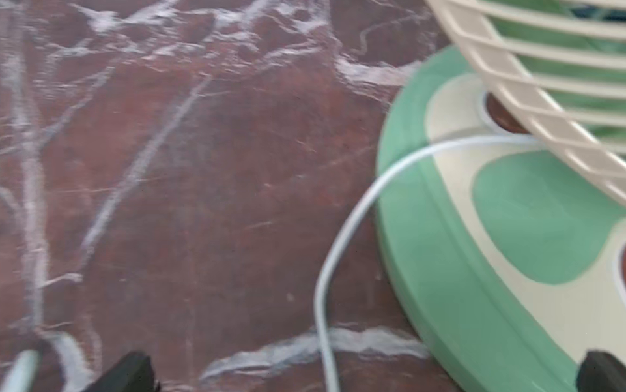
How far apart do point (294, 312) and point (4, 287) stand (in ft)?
0.437

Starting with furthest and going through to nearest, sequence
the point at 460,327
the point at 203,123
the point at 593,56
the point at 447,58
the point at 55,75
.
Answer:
1. the point at 55,75
2. the point at 203,123
3. the point at 447,58
4. the point at 460,327
5. the point at 593,56

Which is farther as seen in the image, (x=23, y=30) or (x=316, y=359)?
(x=23, y=30)

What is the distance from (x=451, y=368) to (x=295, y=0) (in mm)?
244

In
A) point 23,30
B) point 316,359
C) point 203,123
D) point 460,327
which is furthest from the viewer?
point 23,30

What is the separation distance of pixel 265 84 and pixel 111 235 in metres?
0.113

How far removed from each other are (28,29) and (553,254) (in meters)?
0.346

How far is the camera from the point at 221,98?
0.270m

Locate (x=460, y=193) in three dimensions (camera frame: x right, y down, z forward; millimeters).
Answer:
(68, -2, 195)

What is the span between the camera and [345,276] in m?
0.213

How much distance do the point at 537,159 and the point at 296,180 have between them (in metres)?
0.122

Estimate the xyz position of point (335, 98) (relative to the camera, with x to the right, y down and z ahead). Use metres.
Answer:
(0.015, -0.057, 0.264)

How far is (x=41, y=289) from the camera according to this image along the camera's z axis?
22.5 centimetres

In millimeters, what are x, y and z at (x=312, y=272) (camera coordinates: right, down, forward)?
(1, 32, 216)

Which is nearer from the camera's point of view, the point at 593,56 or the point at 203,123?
the point at 593,56

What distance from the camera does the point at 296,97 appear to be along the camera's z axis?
10.50 inches

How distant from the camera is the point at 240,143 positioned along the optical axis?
0.254 m

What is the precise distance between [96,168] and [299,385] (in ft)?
0.501

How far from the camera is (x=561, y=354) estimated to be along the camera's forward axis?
0.164 metres

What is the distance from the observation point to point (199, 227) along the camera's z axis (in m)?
0.232

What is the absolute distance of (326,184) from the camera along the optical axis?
0.779ft

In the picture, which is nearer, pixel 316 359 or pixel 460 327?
pixel 460 327

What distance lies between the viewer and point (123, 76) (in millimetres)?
284
